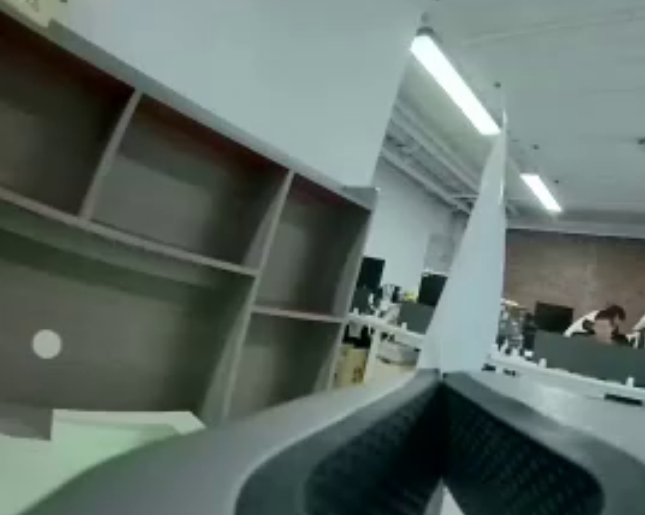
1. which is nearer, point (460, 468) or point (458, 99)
point (460, 468)
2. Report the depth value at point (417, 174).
4.80 meters
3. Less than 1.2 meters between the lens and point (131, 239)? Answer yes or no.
yes
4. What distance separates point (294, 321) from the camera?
0.93 meters
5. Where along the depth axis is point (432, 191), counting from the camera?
5.06 meters
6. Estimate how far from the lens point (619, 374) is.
1.78 meters
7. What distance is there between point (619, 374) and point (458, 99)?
2.25 meters
